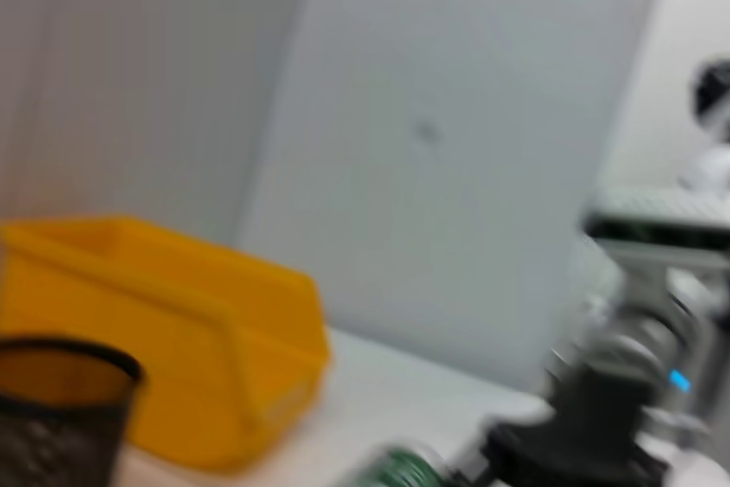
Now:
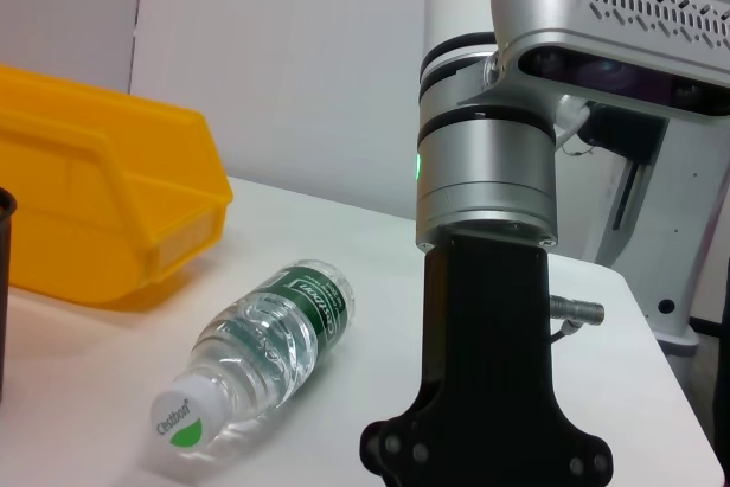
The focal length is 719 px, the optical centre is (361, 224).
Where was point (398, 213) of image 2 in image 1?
[493, 377]
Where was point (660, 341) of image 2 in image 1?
out of view
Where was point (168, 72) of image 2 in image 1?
[275, 220]
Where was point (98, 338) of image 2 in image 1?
out of view
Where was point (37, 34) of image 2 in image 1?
[165, 185]
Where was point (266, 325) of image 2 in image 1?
out of view
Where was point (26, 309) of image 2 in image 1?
[126, 466]
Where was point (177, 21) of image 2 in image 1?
[289, 175]
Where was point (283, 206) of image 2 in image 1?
[374, 362]
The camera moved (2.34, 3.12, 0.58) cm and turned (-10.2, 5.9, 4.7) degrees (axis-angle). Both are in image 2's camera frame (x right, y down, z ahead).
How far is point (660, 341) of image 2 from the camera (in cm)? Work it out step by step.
Match in image 1: out of view, so can't triangulate
Estimated depth ≈ 203.4 cm
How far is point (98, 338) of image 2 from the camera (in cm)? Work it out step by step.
Match in image 1: out of view, so can't triangulate
Estimated depth ≈ 44.2 cm
